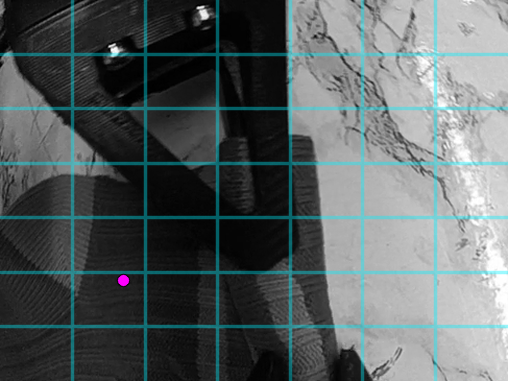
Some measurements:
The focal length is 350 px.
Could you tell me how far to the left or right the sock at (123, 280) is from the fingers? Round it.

Left: 7 cm

